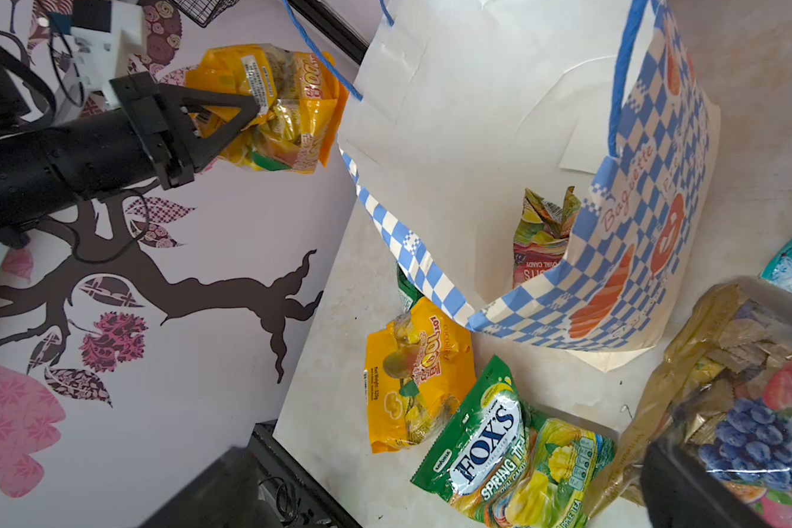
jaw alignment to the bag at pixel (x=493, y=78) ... Right by 0.045 meters, up by 0.038 meters
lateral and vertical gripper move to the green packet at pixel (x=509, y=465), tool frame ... Right by 0.056 meters, down by 0.267 meters
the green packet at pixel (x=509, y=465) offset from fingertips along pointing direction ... 0.193 meters
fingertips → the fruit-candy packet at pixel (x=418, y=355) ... 0.390 meters
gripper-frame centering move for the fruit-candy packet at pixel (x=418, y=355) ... Left by 0.040 meters, down by 0.240 meters
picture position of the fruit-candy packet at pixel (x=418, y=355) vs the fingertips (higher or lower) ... Higher
